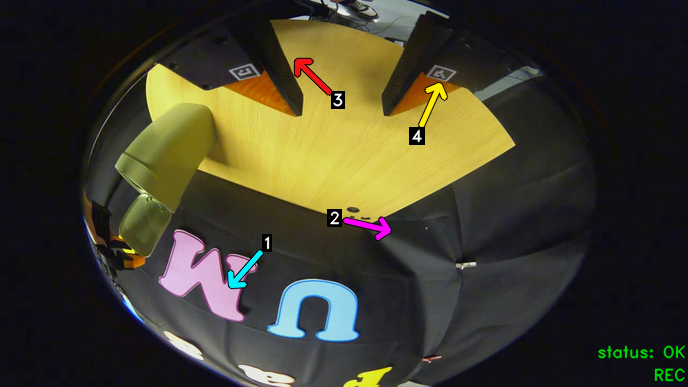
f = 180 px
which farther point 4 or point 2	point 2
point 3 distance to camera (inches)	8.5
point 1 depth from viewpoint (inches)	15.9
